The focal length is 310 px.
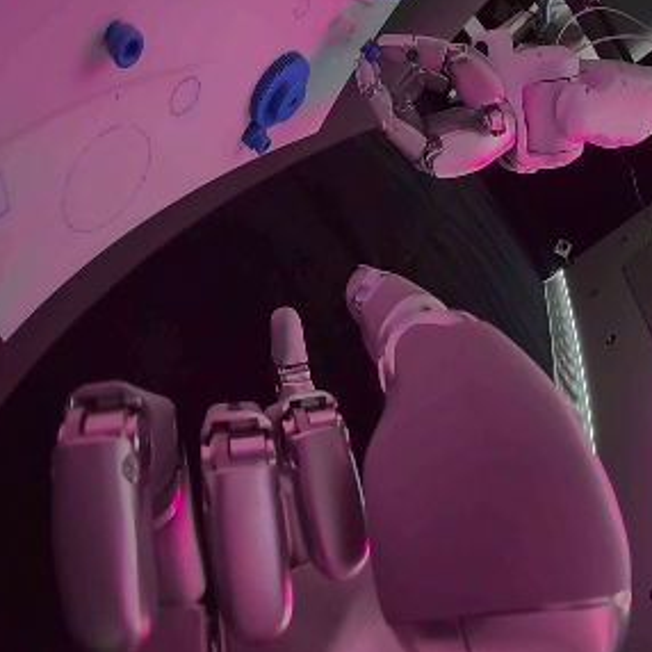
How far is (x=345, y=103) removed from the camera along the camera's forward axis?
1.533 ft

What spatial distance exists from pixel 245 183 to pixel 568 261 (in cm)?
332.4

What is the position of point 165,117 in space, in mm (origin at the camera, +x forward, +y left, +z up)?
(167, 102, 105)

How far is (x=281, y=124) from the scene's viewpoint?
0.310m

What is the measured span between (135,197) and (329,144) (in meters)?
0.443

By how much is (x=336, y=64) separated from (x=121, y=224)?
0.243 metres

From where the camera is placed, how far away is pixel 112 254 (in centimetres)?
23.4

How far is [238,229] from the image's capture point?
377mm

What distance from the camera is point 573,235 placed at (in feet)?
7.666

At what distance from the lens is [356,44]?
286mm

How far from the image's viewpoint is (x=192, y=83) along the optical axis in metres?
0.164

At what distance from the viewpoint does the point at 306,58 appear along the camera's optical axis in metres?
0.244

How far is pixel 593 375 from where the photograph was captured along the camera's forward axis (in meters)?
1.703

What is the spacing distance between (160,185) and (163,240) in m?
0.091

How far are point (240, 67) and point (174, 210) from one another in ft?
0.459

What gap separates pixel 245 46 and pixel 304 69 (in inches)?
2.82

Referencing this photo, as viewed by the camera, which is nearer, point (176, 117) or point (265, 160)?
point (176, 117)

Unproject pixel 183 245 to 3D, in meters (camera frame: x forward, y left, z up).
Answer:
(0.316, 0.154, 0.072)

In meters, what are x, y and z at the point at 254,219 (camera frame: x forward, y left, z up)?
(0.399, 0.096, 0.113)
